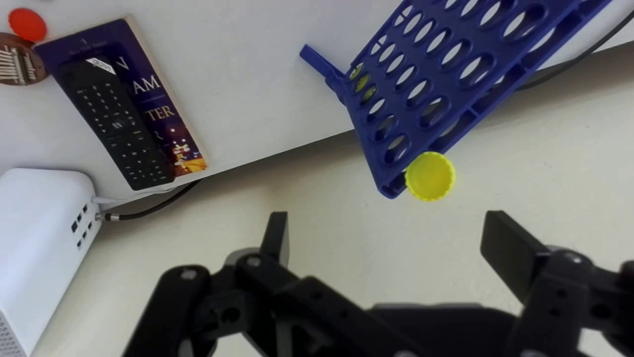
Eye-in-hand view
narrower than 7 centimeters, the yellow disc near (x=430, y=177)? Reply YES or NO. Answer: YES
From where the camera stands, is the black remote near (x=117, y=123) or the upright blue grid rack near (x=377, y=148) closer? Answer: the upright blue grid rack
